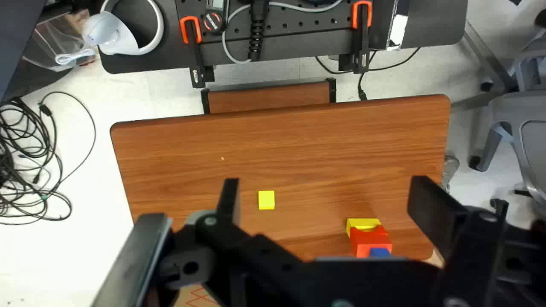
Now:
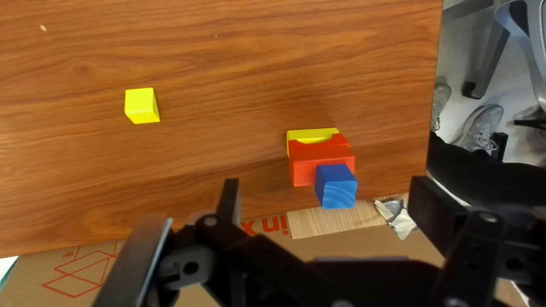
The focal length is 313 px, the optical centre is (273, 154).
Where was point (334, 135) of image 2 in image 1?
[377, 226]
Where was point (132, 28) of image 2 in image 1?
[269, 161]
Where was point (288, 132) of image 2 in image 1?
[348, 219]
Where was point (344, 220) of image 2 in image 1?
hidden
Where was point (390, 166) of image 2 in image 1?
[410, 242]
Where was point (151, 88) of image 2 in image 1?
[273, 191]
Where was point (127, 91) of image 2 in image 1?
[259, 191]
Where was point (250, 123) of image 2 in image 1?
[325, 212]
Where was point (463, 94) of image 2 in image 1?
[469, 165]
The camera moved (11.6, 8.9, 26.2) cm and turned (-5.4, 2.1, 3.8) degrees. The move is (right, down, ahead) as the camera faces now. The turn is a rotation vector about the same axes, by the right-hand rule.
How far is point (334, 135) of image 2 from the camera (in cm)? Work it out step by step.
Match in image 1: (377, 226)
Lens distortion: small
With the camera's turn undone = (377, 226) rotated by (5.4, -2.1, -3.8) degrees = (366, 188)
Disparity in y = 188 - 135 = 53 px
Pixels from centre = 188 - 154 = 34 px
Depth = (focal length * move down - pixels from centre * move ahead) / disparity = (313 * 8.9 - 34 * 26.2) / 53 = (2785.7 - 890.8) / 53 = 1894.9 / 53 = 35.8 cm
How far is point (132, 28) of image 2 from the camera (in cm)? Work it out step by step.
Match in image 1: (269, 161)
Lens distortion: small
With the camera's turn undone = (269, 161) rotated by (5.4, -2.1, -3.8) degrees = (257, 132)
Disparity in x = 257 - 132 = 125 px
Pixels from centre = 257 - 273 = -16 px
Depth = (focal length * move right - pixels from centre * move ahead) / disparity = (313 * 11.6 - (-16) * 26.2) / 125 = (3630.8 - (-419.2)) / 125 = 4050 / 125 = 32.4 cm
